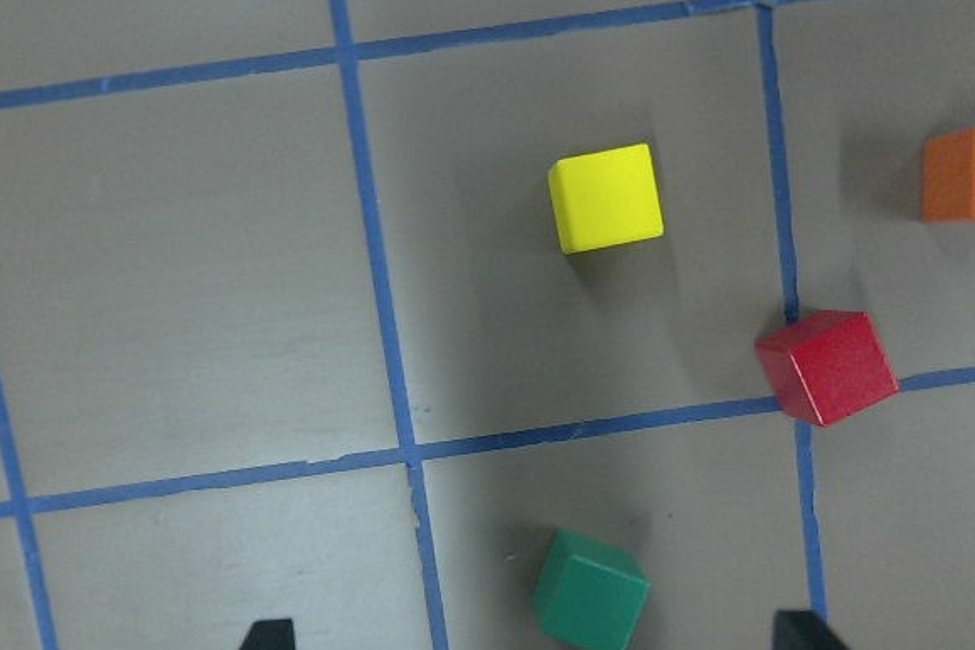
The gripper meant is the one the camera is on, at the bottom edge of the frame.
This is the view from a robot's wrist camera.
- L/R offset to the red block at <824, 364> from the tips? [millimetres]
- 191 millimetres to the right
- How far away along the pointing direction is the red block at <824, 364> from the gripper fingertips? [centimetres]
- Approx. 28.8 centimetres
